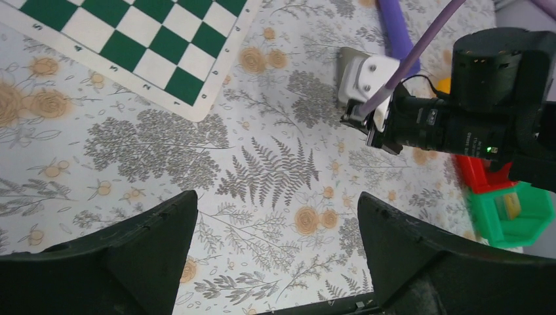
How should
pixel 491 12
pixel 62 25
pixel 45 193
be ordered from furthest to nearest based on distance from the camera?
pixel 491 12, pixel 62 25, pixel 45 193

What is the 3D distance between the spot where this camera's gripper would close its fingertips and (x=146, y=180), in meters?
0.217

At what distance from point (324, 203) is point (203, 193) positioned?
18.0 centimetres

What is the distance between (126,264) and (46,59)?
1.005ft

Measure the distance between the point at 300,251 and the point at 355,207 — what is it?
119 millimetres

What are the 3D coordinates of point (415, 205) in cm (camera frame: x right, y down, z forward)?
(25.1, 8.3, 51.8)

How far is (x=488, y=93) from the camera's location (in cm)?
23.6

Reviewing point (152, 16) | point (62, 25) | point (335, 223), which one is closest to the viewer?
point (62, 25)

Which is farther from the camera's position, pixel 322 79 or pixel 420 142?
pixel 322 79

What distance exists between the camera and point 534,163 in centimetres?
23.5

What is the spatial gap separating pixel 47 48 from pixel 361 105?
319 mm

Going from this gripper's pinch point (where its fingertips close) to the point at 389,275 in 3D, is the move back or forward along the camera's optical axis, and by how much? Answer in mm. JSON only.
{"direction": "back", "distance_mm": 45}

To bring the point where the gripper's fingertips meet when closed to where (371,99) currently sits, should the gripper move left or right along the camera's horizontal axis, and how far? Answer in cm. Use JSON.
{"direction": "right", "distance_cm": 8.7}

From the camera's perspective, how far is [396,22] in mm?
509

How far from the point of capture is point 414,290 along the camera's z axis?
0.278 ft

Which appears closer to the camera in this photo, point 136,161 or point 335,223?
point 136,161

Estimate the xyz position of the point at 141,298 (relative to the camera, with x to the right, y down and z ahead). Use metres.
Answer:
(-0.044, 0.044, 0.089)

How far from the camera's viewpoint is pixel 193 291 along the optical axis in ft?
1.048

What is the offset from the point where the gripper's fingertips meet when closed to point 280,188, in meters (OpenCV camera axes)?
(0.004, 0.020, 0.239)

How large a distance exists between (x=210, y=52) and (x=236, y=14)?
0.246ft

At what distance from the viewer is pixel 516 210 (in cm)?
64.5

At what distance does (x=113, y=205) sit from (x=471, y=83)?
1.183 ft

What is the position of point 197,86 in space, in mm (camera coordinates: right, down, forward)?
(-102, -92, 350)

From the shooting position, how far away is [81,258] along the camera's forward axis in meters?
0.062

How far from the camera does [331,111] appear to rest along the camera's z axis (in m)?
0.450

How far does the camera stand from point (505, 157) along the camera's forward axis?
0.857 ft

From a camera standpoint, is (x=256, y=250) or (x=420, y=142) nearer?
(x=420, y=142)
